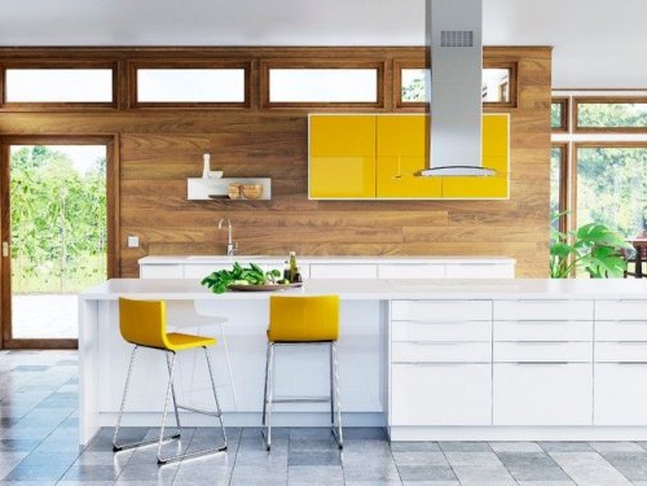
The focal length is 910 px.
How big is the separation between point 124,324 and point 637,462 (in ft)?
9.31

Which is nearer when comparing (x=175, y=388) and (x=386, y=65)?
(x=175, y=388)

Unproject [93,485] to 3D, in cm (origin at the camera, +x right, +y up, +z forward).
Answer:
(-112, -118, 443)

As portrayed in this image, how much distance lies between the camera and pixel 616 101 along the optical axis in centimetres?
1160

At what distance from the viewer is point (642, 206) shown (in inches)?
465

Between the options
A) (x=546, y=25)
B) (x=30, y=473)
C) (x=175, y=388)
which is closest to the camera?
(x=30, y=473)

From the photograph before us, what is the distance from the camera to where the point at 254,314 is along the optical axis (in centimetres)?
547

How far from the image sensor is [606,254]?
868 centimetres

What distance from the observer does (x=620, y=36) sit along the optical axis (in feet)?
26.1

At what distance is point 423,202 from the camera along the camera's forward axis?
328 inches

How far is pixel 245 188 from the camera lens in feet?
26.5

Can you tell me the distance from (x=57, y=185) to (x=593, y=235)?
16.5ft

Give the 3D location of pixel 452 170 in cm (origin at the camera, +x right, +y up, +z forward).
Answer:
(80, 45, 570)

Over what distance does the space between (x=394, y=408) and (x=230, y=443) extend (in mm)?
949

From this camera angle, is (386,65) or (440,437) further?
(386,65)

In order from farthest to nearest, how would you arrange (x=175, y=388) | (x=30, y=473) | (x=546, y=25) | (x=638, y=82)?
(x=638, y=82) > (x=546, y=25) > (x=175, y=388) > (x=30, y=473)

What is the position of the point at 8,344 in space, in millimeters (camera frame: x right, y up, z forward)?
(-2932, -939, 8439)

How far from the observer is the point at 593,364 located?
519cm

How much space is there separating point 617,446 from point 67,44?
18.9ft

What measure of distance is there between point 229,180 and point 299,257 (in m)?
0.93

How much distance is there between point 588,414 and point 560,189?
22.5 ft

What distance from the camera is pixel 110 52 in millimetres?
8263

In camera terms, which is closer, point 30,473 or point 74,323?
point 30,473
